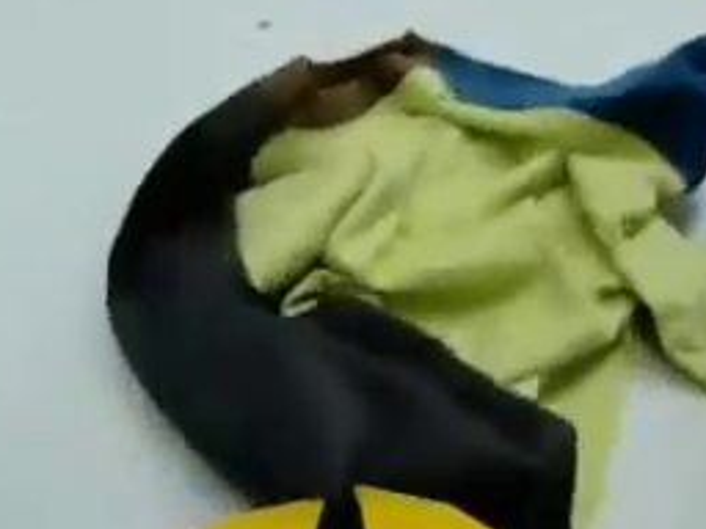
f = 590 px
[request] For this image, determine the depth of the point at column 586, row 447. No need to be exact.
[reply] 202 millimetres.
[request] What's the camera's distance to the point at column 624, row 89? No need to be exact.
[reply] 285 millimetres.
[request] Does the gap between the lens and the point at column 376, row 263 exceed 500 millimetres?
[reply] No.
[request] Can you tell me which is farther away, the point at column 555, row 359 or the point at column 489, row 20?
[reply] The point at column 489, row 20.
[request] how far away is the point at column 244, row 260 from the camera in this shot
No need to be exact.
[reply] 219 millimetres.
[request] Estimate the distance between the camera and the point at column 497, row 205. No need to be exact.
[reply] 266 millimetres.
